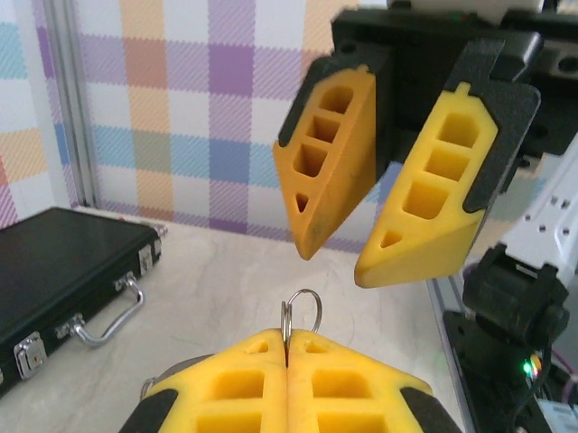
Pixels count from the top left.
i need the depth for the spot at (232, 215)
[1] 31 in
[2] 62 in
1
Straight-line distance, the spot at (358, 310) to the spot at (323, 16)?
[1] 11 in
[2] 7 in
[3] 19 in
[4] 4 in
3
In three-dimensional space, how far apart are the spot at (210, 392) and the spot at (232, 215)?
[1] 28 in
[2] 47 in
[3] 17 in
1
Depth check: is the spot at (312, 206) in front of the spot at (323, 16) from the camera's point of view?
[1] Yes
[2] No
1
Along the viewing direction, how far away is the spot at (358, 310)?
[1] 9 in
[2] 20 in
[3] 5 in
2
